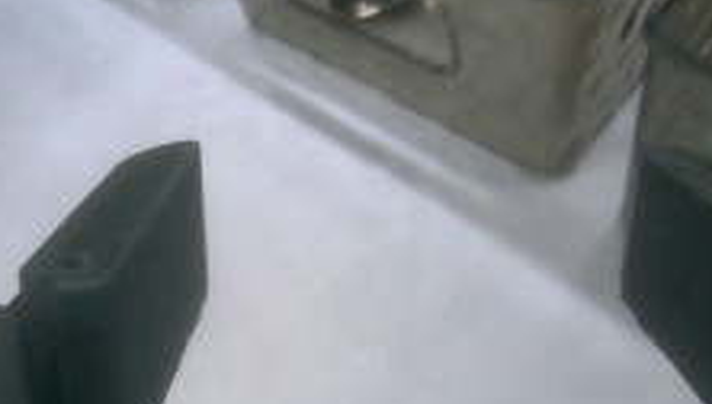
**the surface at column 33, row 383 or the surface at column 601, row 232 nearer to camera**
the surface at column 33, row 383

**How far off is the surface at column 700, row 347 from the surface at column 489, row 370? Roughly is fine.**
11cm

**Is the surface at column 386, row 399 further back in the scene than the surface at column 700, row 347? Reply YES or NO.**
YES

**what's the real distance the surface at column 498, row 40 to the surface at column 582, row 395
Roughly is fine.**
9cm

**Depth reading at the surface at column 498, row 40? Roughly is fine.**
18cm

**Not the pixel distance, the real one: how far is the surface at column 601, row 232 from the surface at column 33, row 383? Roughly is fine.**
17cm

**Is the surface at column 582, row 395 out past 43cm from the camera? Reply YES or NO.**
NO

